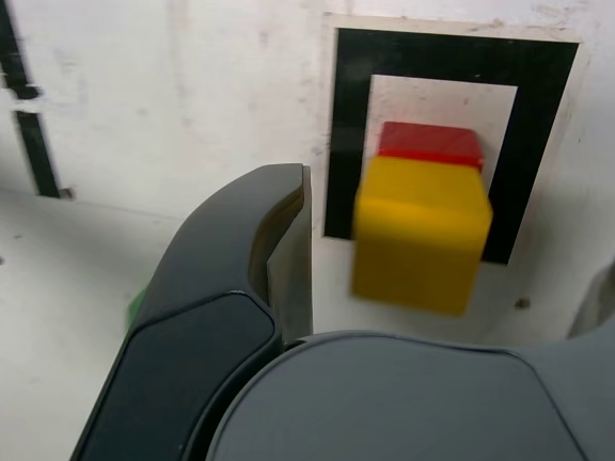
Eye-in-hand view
Question: Is it point x=122, y=394 or point x=92, y=194 that's farther from the camera?
Answer: Point x=92, y=194

Question: What is the depth value of point x=50, y=338? Say it as you would aloud.
Answer: Three hundred thirty-six millimetres

Question: I want to know how far point x=135, y=236 is from point x=20, y=184. Say it as you would aloud.
Answer: Eighty-three millimetres

